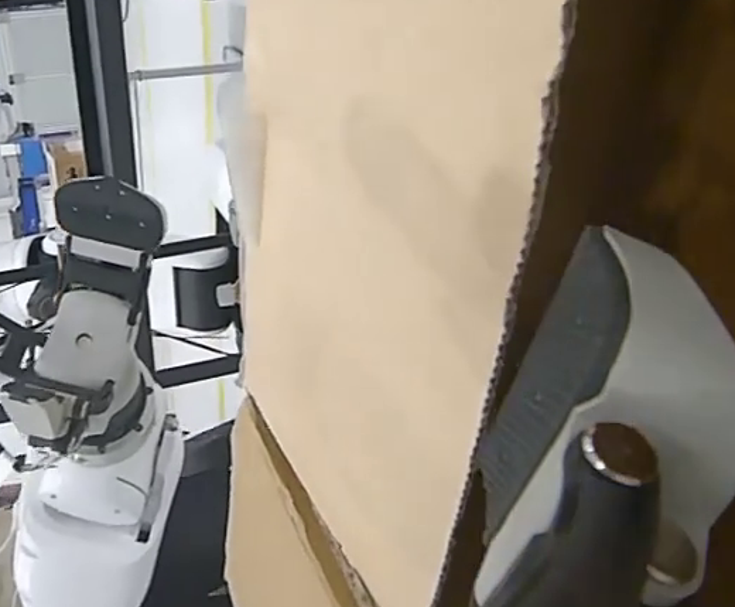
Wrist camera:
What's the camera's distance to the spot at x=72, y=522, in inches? approximately 19.0 inches
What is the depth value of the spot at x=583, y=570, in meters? approximately 0.069 meters
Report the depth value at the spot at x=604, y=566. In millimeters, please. approximately 70 millimeters
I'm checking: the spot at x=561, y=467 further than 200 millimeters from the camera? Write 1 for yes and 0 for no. 0
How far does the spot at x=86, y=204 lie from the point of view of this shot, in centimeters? approximately 33.3 centimeters
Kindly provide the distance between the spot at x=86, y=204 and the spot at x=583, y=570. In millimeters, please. approximately 317 millimeters
